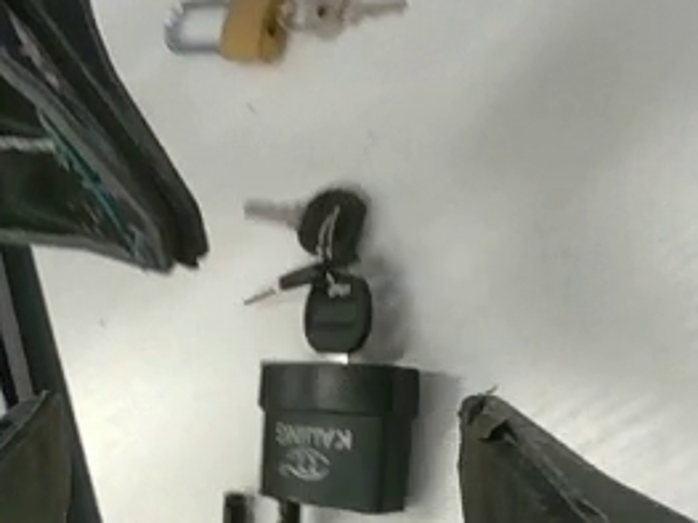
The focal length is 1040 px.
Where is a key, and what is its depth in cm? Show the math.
Position in the image: (338, 306)
Edges: (338, 272), (338, 354)
Apparent size = 354 - 272 = 82 px
Real size ≈ 2.9 cm
Depth = focal length × real size / apparent size = 1040 × 2.9 / 82 = 36.8 cm
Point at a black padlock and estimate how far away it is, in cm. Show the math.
Position in the image: (338, 420)
Edges: (334, 506), (340, 366)
Apparent size = √((340 - 334)² + (506 - 366)²) = 140 px
Real size ≈ 4.5 cm
Depth = focal length × real size / apparent size = 1040 × 4.5 / 140 = 33.4 cm
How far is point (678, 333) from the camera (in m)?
0.29
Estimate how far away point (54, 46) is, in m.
0.22
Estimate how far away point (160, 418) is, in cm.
43.2
